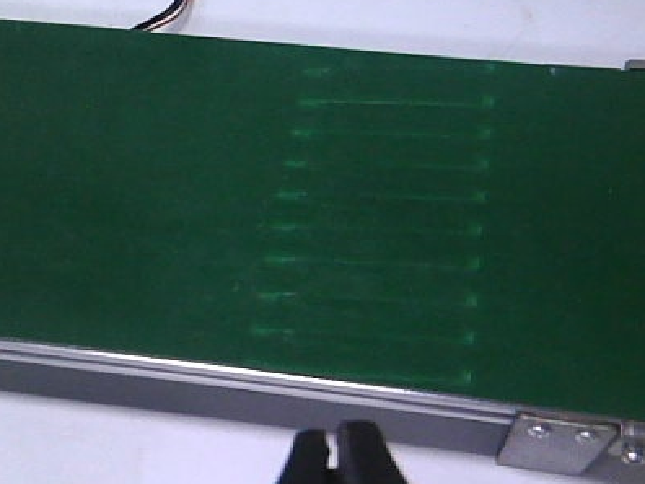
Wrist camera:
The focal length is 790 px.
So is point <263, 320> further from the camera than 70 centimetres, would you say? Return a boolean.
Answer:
false
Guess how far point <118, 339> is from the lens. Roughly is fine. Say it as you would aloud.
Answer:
twenty-nine centimetres
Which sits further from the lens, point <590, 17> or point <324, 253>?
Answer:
point <590, 17>
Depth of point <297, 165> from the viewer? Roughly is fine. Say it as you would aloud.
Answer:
thirty-two centimetres
